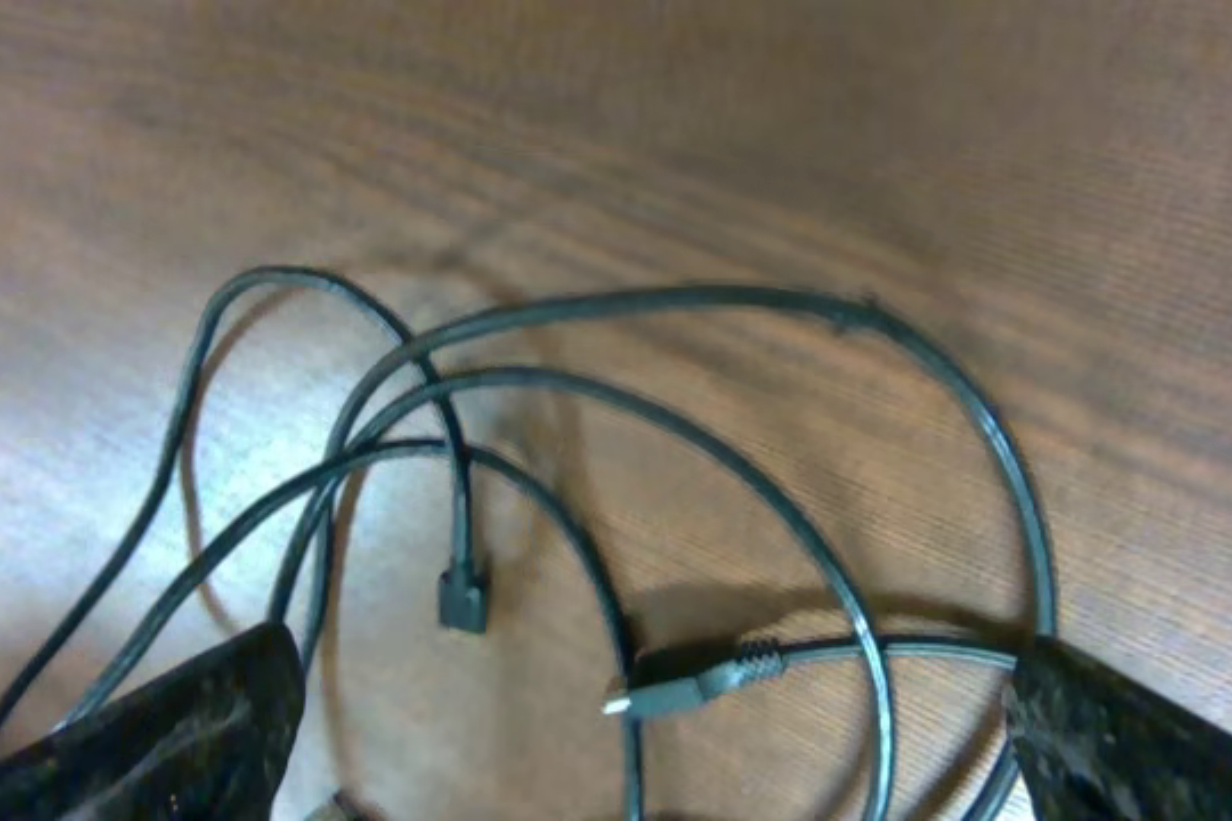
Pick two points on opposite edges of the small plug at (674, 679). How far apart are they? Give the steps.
Physical span ≈ 5.0 cm
Edge pixels: (609, 694), (781, 657)
Span in pixels = sqrt((781 - 609)^2 + (694 - 657)^2) = 176 px
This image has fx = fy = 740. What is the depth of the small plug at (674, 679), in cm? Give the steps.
Distance from the camera = focal length * physical span / span in pixels = 740 * 5.0 / 176 = 21.0 cm
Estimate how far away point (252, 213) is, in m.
0.278
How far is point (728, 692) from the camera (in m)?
0.214
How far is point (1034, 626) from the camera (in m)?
0.183
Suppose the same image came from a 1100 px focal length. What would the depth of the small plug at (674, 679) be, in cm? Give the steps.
Distance from the camera = focal length * physical span / span in pixels = 1100 * 5.0 / 176 = 31.2 cm
